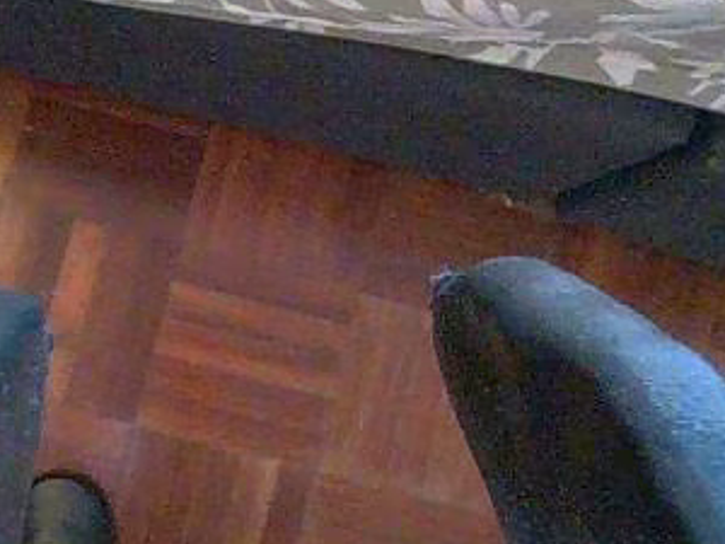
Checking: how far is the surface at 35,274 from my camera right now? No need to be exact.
The surface at 35,274 appears at a camera distance of 25 inches.

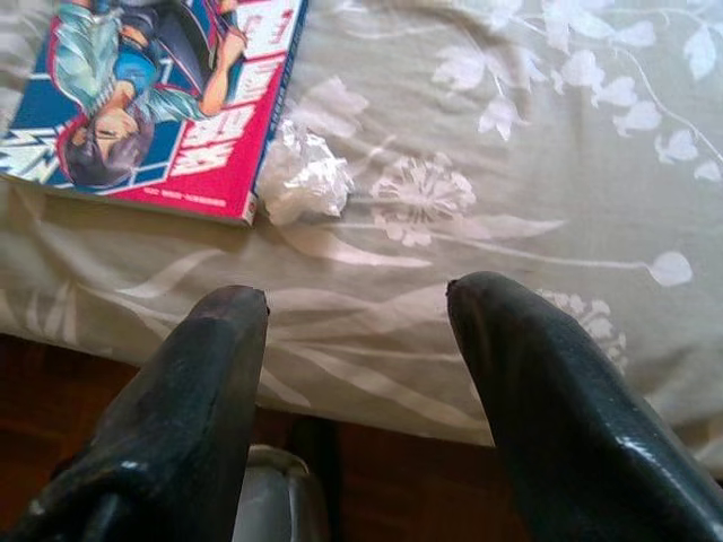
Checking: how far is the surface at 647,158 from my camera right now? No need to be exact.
The surface at 647,158 appears at a camera distance of 10 inches.

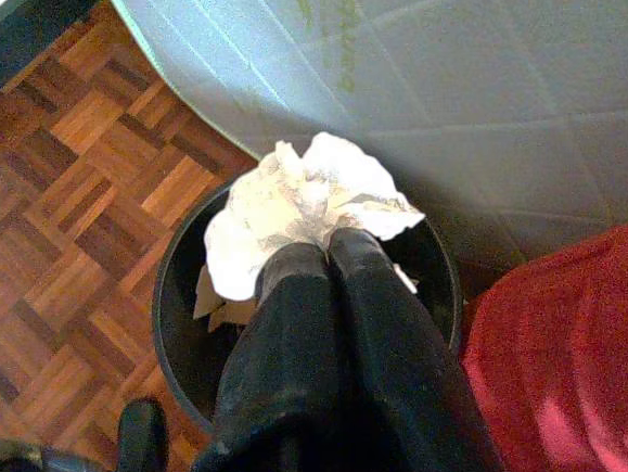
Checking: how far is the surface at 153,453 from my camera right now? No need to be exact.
The surface at 153,453 appears at a camera distance of 24 inches.

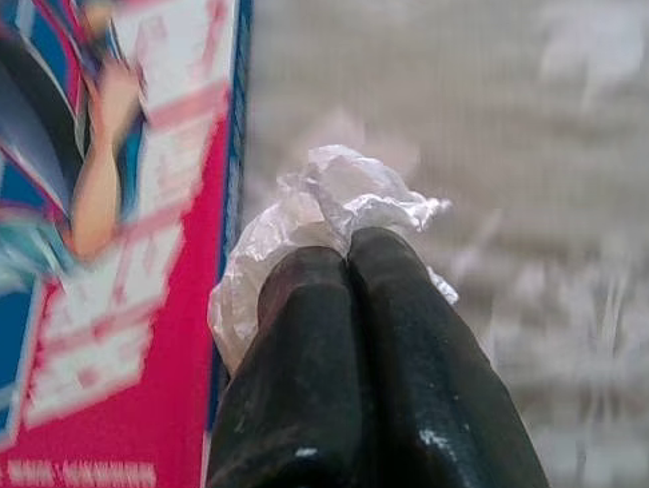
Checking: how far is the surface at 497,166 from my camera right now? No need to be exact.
The surface at 497,166 appears at a camera distance of 5 inches.

